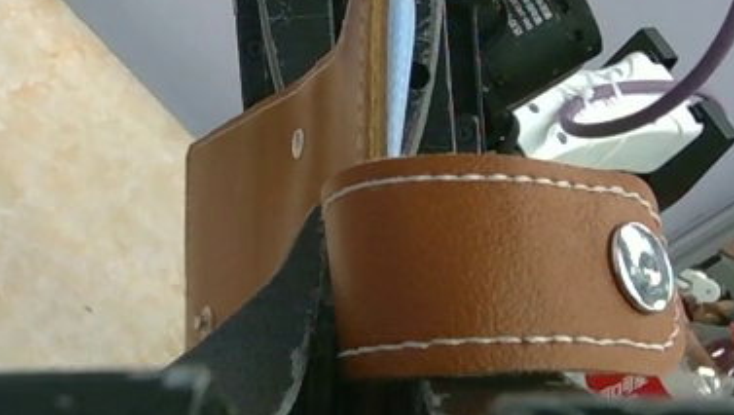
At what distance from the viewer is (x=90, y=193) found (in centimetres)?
73.0

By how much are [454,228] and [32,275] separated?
1.974 feet

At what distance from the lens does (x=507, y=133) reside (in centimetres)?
36.8

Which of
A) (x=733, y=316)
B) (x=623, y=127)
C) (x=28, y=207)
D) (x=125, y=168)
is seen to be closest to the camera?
(x=623, y=127)

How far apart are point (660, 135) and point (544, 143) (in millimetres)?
105

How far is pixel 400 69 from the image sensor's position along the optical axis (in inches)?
5.17

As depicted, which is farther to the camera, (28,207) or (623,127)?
(28,207)

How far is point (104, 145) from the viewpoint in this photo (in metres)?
0.780

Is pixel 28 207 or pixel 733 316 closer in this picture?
pixel 28 207

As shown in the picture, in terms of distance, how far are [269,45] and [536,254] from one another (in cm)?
15.8

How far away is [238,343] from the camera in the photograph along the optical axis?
8.9 cm

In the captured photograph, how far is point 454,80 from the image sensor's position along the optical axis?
0.253 metres

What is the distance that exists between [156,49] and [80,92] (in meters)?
0.150

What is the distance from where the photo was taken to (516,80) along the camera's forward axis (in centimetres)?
31.8

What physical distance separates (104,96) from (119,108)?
0.75 inches

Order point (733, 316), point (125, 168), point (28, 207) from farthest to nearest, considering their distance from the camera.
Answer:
point (733, 316) → point (125, 168) → point (28, 207)

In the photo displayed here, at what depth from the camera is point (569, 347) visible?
0.289 ft

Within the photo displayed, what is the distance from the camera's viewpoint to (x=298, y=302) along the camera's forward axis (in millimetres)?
100

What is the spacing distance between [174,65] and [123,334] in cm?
36.1

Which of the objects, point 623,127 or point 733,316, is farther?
point 733,316

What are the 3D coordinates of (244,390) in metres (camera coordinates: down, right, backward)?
(0.016, -0.011, -0.076)

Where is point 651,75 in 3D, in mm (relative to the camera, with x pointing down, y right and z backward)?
(-82, 177, -517)

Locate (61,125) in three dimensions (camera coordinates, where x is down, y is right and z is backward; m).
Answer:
(-0.073, -0.273, -0.745)
